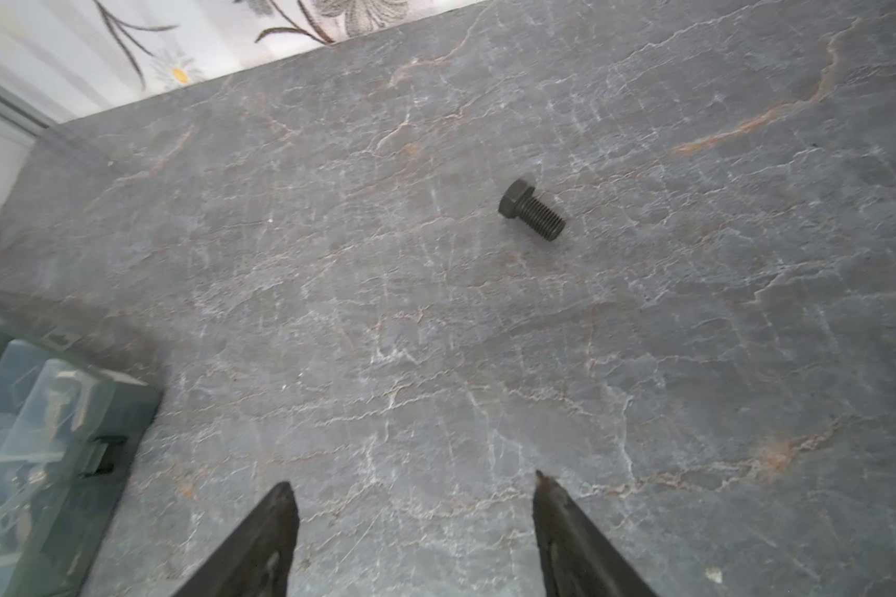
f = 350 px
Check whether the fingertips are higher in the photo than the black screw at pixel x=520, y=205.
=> no
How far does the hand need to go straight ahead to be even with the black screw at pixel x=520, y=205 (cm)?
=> 16.7 cm
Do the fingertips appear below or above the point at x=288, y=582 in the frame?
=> above
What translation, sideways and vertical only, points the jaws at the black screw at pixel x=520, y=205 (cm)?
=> 7.2 cm right, then 3.6 cm up
